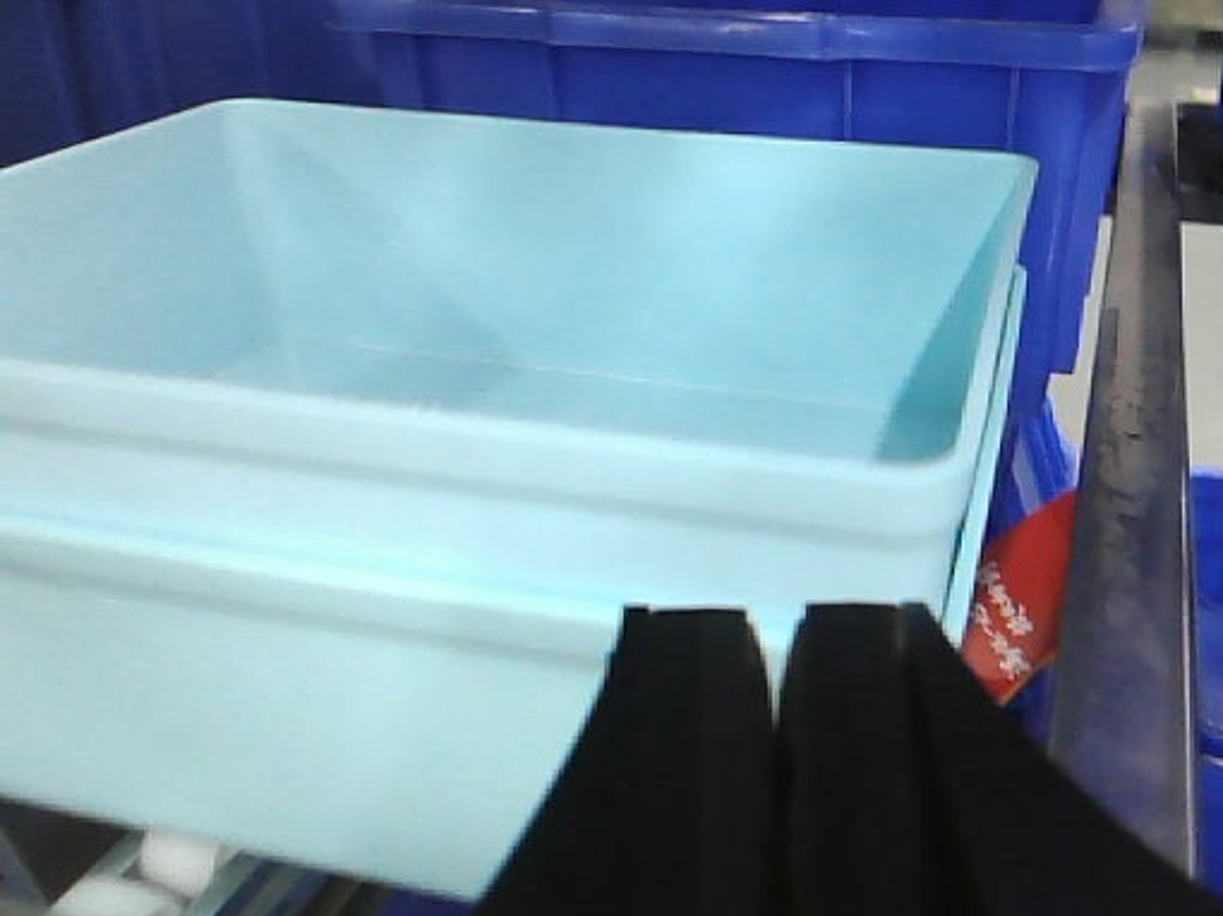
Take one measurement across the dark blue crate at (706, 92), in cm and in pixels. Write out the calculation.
Actual size ≈ 33.5 cm
Edge pixels: (337, 15), (1109, 177)
Apparent size = √((1109 − 337)² + (177 − 15)²) = 789 px
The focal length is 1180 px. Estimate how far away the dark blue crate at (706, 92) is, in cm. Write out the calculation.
Depth = focal length × actual size ÷ apparent size = 1180 × 33.5 ÷ 789 = 50.1 cm
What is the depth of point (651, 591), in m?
0.233
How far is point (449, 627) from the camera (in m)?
0.239
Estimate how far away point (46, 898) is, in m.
0.334
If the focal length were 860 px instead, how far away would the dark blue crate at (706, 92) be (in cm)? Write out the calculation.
Depth = focal length × actual size ÷ apparent size = 860 × 33.5 ÷ 789 = 36.5 cm
